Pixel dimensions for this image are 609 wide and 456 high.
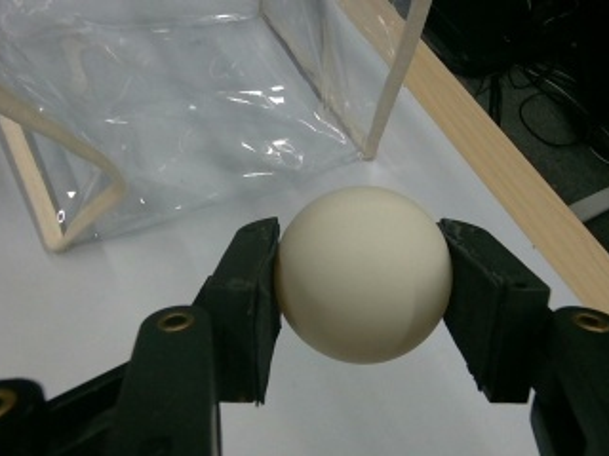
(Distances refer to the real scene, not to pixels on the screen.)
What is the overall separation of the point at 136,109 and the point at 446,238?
30.4cm

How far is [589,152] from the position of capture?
1.428m

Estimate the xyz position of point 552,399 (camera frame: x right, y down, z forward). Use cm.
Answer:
(4.1, 2.8, 6.6)

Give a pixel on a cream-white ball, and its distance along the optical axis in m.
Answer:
(362, 274), 0.081 m

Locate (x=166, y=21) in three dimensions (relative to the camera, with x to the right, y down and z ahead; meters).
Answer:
(-0.128, -0.192, 0.390)

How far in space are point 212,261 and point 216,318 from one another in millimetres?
208

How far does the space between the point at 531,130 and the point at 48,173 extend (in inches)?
60.78

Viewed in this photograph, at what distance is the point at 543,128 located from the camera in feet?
4.767

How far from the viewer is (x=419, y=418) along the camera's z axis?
25.0 cm

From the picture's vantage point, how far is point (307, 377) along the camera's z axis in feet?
0.821

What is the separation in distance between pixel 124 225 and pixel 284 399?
15.2 centimetres

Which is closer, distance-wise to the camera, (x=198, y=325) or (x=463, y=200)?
(x=198, y=325)

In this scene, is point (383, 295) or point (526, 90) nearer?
point (383, 295)

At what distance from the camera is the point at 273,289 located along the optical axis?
0.089 m

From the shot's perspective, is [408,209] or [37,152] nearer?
[408,209]

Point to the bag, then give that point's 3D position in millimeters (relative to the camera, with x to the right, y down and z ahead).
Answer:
[158,105], at (-116, -98, 336)

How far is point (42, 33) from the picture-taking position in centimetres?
34.9

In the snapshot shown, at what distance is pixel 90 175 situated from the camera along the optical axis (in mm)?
291

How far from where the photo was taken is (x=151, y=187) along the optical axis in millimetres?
295
